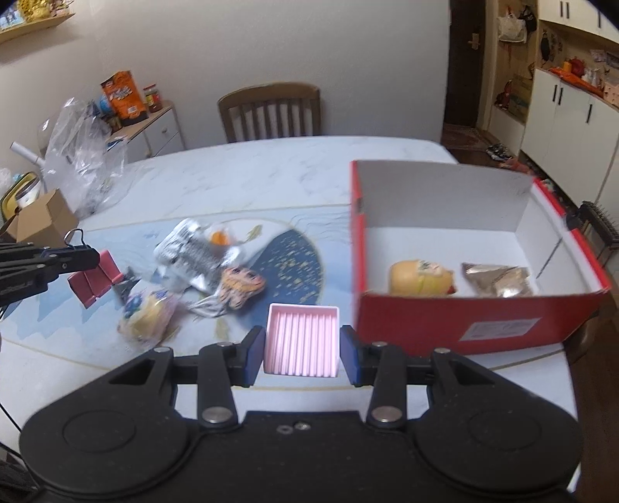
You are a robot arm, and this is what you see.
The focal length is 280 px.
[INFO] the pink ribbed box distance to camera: 0.149 meters
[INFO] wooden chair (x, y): (271, 112)
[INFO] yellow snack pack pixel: (420, 277)
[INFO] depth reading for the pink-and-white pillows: No pink-and-white pillows in view
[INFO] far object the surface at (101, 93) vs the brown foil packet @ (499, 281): The surface at (101, 93)
